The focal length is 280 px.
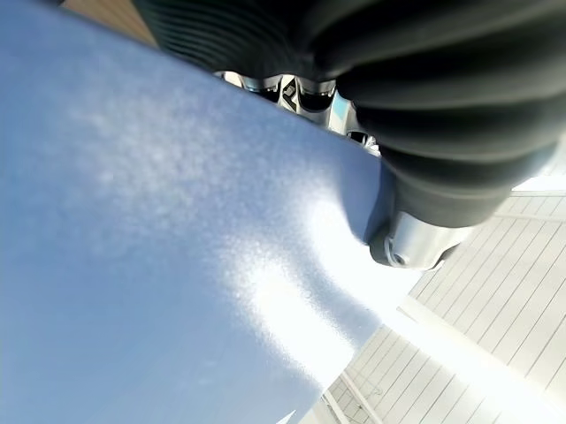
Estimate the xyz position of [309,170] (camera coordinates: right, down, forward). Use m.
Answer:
(0.006, -0.017, 0.083)

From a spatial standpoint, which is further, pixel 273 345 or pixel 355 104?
pixel 273 345

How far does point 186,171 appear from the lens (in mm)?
69

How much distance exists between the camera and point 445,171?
2.47 inches

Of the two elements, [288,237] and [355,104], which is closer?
[355,104]

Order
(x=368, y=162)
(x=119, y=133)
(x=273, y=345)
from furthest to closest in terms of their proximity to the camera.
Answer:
(x=273, y=345), (x=368, y=162), (x=119, y=133)

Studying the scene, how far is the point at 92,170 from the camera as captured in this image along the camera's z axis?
6.1 centimetres

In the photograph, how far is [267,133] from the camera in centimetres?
7.2

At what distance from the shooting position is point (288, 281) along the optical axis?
0.343ft

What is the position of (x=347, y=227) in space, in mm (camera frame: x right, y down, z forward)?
(21, 0, 100)

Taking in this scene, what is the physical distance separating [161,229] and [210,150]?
0.025 metres

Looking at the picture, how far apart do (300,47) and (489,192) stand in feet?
0.180

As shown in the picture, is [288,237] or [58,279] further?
[288,237]

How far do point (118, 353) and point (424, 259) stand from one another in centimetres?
10.5

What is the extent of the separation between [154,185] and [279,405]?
0.490ft

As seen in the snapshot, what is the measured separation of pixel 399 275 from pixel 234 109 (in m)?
0.122

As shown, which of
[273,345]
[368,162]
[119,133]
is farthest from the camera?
[273,345]

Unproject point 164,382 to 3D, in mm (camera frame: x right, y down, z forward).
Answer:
(-50, 61, 108)

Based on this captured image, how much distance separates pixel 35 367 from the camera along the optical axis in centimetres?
6.9

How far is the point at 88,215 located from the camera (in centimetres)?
6.2

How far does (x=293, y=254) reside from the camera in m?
0.100

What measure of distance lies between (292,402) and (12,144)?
17.7cm

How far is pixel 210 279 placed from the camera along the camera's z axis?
9.5 centimetres
